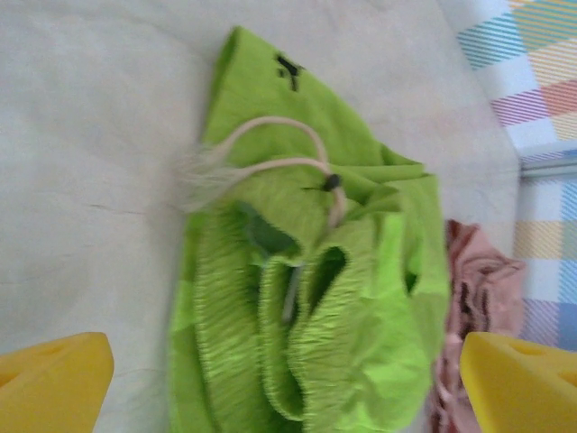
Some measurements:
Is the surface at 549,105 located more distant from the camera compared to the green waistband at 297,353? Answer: Yes.
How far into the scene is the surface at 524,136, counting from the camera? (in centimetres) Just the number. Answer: 72.5
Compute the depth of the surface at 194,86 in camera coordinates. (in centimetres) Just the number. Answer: 23.5
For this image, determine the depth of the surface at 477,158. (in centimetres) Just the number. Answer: 60.6
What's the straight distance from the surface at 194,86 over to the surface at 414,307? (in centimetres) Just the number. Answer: 23.2
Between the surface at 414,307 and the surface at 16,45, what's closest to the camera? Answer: surface at 16,45
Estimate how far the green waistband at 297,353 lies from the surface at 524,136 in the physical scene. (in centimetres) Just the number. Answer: 74.9
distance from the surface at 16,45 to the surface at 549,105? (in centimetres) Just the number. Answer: 77.7
